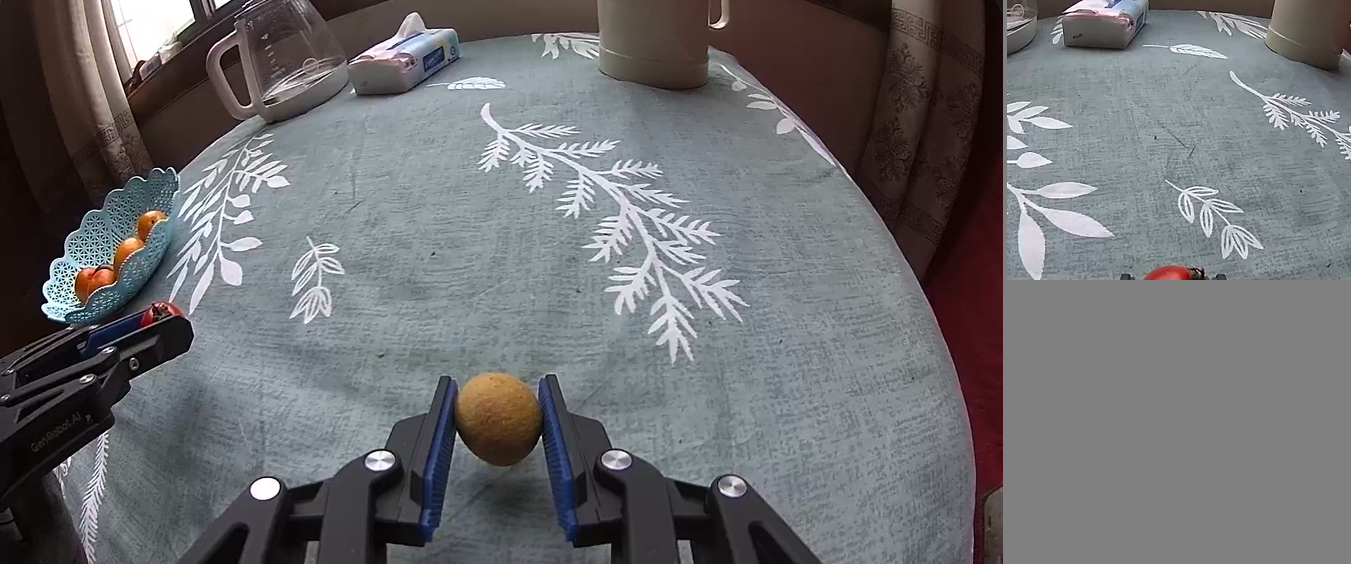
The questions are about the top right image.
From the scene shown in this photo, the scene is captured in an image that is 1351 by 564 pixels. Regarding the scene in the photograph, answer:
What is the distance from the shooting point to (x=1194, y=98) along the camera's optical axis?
314mm

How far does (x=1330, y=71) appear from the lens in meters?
0.439

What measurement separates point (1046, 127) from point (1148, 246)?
0.148m

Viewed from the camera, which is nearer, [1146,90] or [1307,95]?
[1146,90]

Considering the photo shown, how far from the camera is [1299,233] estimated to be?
193mm

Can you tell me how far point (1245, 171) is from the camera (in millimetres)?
236

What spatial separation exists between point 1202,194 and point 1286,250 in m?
0.067

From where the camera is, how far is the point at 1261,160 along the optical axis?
0.248m

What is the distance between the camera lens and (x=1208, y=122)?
0.935ft

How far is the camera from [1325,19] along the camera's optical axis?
0.409m

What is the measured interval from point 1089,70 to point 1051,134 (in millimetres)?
113

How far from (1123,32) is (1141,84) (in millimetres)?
116

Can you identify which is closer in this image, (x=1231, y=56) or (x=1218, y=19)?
(x=1231, y=56)

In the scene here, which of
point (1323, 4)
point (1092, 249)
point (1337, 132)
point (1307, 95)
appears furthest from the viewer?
point (1323, 4)

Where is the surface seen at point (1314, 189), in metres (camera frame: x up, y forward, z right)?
(-0.034, 0.228, 0.104)

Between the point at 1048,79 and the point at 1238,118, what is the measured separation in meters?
0.202

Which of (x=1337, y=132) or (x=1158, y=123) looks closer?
(x=1158, y=123)

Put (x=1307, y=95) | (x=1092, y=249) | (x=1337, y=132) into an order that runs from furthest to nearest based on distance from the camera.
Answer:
1. (x=1307, y=95)
2. (x=1337, y=132)
3. (x=1092, y=249)

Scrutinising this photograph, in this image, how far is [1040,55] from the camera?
1.269 feet

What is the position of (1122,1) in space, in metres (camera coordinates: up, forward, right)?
(0.205, 0.438, -0.079)

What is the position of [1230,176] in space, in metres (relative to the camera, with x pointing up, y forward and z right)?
(-0.026, 0.231, 0.038)

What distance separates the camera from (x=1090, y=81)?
1.057 ft

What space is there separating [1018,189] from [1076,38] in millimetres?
272
